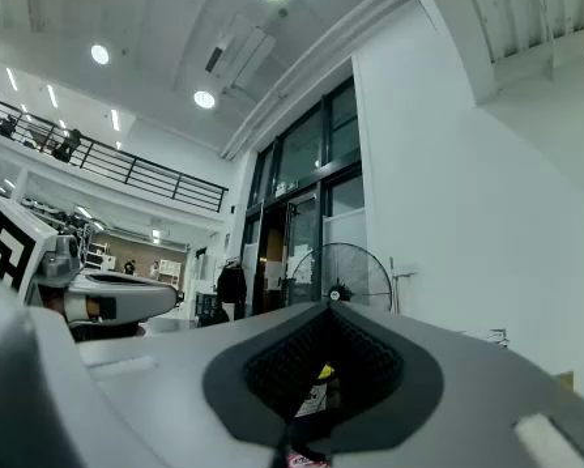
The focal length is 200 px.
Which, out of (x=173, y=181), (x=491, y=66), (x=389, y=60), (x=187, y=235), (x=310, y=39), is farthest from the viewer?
(x=187, y=235)

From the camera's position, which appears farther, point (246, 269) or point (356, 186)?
point (246, 269)

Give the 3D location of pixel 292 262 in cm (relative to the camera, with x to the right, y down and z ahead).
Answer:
(-0.5, 41.6, 294.7)

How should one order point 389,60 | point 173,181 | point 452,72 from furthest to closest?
1. point 173,181
2. point 389,60
3. point 452,72

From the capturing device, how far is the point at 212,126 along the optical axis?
16.922 feet

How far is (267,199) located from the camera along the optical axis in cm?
383.7

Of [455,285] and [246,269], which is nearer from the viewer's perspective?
[455,285]

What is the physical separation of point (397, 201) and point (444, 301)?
0.82 metres

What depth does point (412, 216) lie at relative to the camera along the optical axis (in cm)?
129.4

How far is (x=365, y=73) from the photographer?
6.450ft

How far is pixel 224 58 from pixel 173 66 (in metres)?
1.47

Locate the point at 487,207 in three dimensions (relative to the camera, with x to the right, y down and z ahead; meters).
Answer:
(1.201, -0.132, 0.849)

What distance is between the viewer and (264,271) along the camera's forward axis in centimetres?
363.9

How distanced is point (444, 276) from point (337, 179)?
185.2cm

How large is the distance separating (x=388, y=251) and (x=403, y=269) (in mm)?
188

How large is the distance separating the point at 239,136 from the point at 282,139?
132.8cm

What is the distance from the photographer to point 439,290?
1.05m

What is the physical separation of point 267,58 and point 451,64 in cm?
369.3

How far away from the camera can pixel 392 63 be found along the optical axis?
5.283 feet

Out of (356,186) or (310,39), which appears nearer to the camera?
(356,186)

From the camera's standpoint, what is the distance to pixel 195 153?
5.15 metres

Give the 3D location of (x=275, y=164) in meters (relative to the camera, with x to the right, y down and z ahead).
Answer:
(-0.395, -1.489, 4.108)

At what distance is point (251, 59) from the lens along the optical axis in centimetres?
310.4
